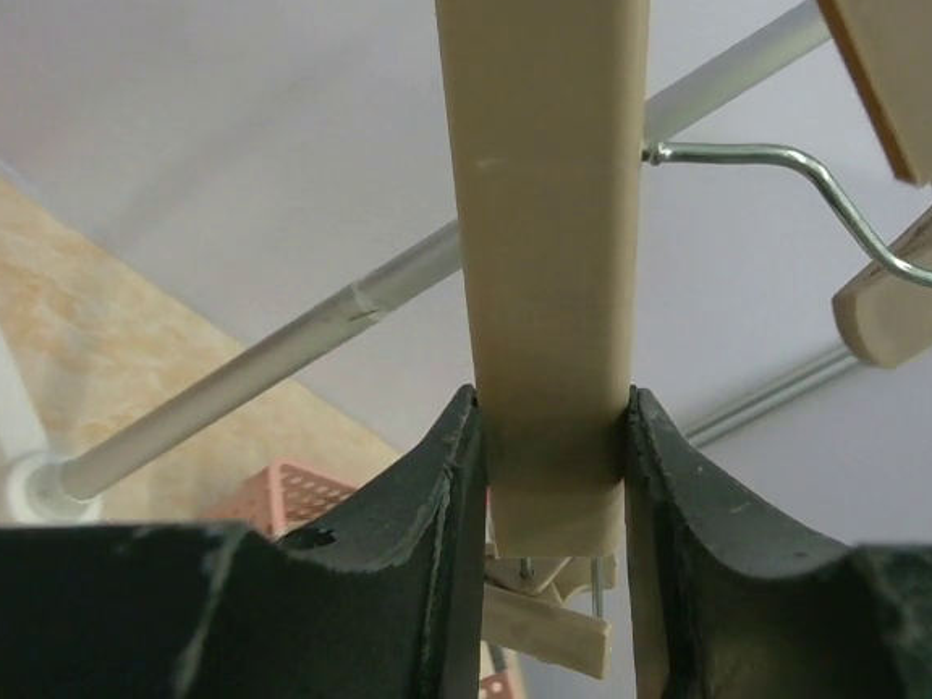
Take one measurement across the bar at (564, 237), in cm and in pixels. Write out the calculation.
True size ≈ 2.8 cm
Edges: (461, 232), (635, 241)
Size in pixels = √((635 - 461)² + (241 - 232)²) = 174 px
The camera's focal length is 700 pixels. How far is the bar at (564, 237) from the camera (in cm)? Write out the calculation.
Depth = focal length × true size / size in pixels = 700 × 2.8 / 174 = 11.3 cm
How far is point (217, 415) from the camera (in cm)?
37.3
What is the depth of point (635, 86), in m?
0.100
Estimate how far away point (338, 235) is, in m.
0.638
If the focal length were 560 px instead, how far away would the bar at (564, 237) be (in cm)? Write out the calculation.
Depth = focal length × true size / size in pixels = 560 × 2.8 / 174 = 9.0 cm
